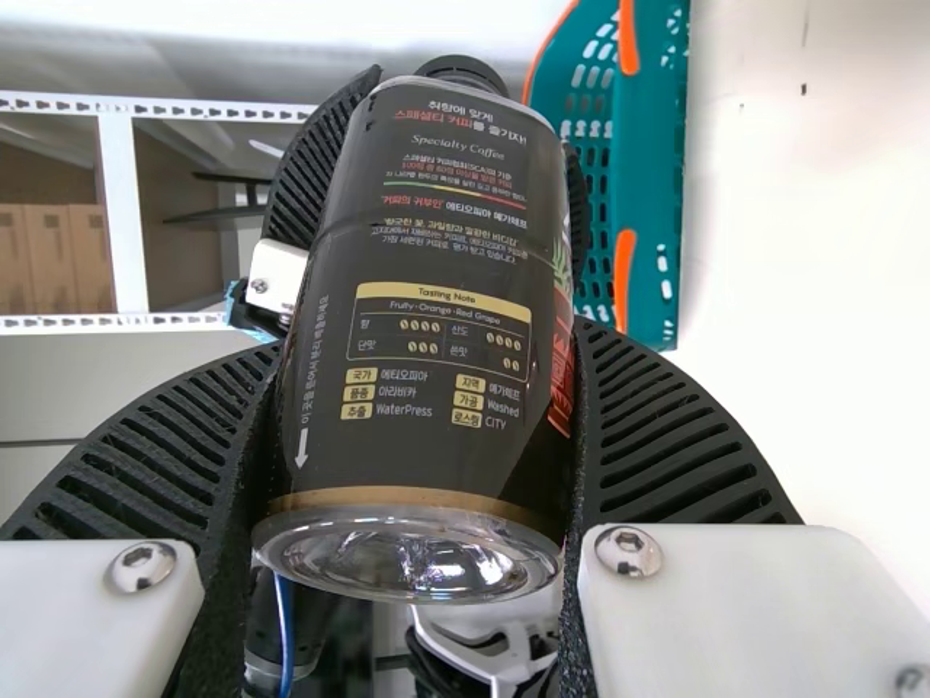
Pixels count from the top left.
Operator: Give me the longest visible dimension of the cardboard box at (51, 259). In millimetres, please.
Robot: roughly 190 millimetres
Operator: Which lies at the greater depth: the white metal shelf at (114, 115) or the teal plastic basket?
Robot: the white metal shelf
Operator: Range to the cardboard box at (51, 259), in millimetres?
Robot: roughly 1017 millimetres
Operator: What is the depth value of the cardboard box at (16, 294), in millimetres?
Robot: roughly 1015 millimetres
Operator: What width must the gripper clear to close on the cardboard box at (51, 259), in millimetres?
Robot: roughly 73 millimetres
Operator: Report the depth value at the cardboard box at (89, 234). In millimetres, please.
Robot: roughly 1023 millimetres
